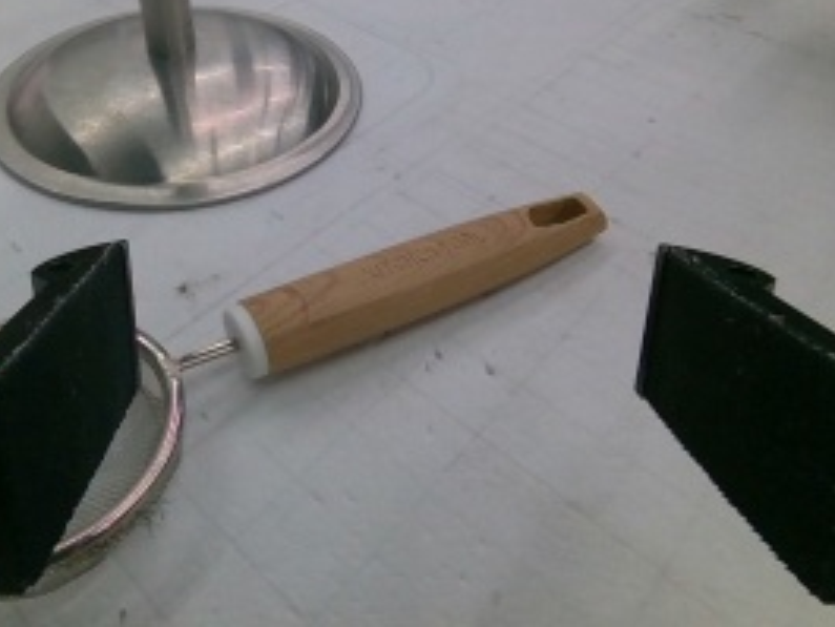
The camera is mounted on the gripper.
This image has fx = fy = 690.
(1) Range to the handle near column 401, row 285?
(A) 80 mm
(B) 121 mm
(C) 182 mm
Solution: (C)
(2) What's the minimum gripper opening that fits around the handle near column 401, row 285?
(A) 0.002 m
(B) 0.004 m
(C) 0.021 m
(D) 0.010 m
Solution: (C)
